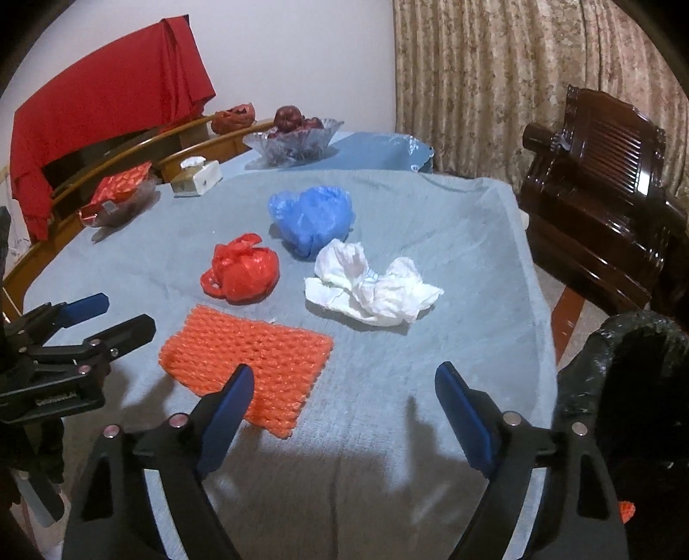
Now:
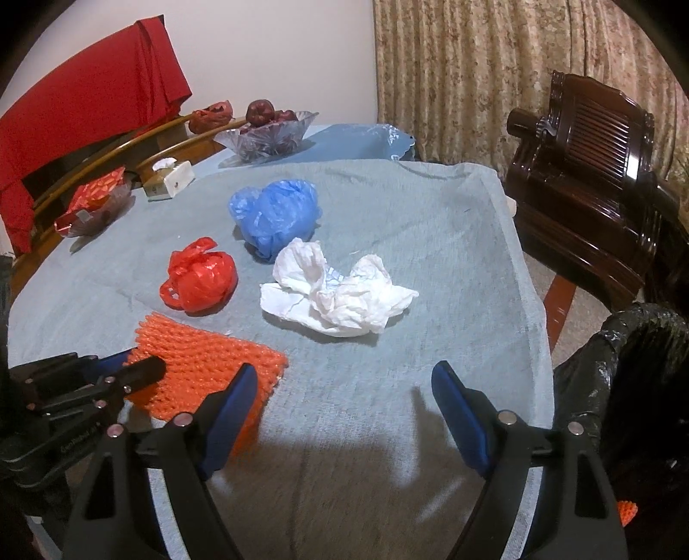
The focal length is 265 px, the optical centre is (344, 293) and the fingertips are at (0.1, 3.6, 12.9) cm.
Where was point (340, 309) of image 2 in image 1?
[379, 300]
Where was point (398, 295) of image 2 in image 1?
[428, 291]
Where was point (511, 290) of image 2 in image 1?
[522, 292]
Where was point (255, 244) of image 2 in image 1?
[295, 242]
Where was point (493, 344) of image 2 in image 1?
[506, 336]
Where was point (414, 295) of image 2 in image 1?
[440, 293]
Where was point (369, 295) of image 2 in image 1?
[404, 290]
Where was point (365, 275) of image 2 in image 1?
[399, 274]
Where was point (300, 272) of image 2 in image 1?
[341, 269]
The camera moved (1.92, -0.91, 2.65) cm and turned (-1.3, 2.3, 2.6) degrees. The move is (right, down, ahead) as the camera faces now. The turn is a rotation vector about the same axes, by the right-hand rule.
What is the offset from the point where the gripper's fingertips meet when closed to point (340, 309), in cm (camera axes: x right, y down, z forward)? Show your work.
Same point in image 1: (379, 300)
Lens distortion: small
Corrected for the turn = (379, 300) rotated by (1.3, -2.3, -2.6) degrees = (368, 293)
Shift in x = 368 - 340 = 28 px
Pixels from centre = 368 - 344 = 24 px
Depth = (focal length · move right - pixels from centre · move ahead) / shift = (265 · 1.92 - 24 · 2.65) / 28 = (508.8 - 63.6) / 28 = 445.2 / 28 = 15.9 cm
Right of the camera = (x - centre x) · depth / focal length = (340 - 344) · 15.9 / 265 = -0.2 cm
Down from the camera = (y - centre y) · depth / focal length = (309 - 293) · 15.9 / 265 = 1.0 cm
From the fingertips = (right, down, depth) - fingertips = (-0.2, 1.0, 15.9) - (0.1, 3.6, 12.9) = (-0.3, -2.6, 3.0) cm
Between the fingers? no
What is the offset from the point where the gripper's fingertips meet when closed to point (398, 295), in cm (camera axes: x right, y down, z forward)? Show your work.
Same point in image 1: (428, 291)
Lens distortion: too large to triangulate
Estimated depth ≈ 16.1 cm
Right of the camera = (x - centre x) · depth / focal length = (398 - 344) · 16.1 / 265 = 3.3 cm
Down from the camera = (y - centre y) · depth / focal length = (295 - 293) · 16.1 / 265 = 0.1 cm
From the fingertips = (right, down, depth) - fingertips = (3.3, 0.1, 16.1) - (0.1, 3.6, 12.9) = (3.2, -3.5, 3.2) cm
Between the fingers? no
